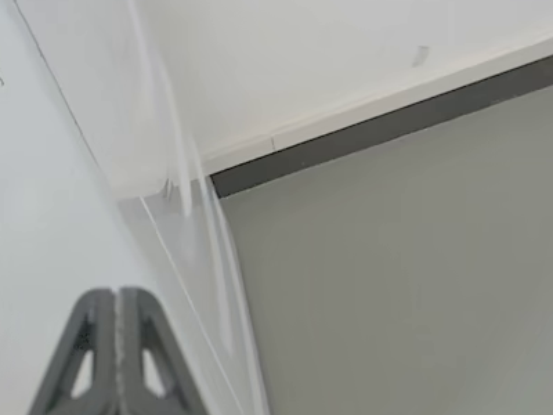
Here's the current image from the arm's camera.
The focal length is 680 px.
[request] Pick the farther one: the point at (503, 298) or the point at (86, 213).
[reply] The point at (503, 298) is the farther one.
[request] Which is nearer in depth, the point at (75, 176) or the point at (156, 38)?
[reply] Closer: the point at (75, 176)
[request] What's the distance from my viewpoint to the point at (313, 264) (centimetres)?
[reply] Around 87.8 cm.
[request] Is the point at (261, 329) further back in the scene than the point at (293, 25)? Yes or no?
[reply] No
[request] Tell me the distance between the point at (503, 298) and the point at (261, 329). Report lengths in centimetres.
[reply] Around 25.1 cm.
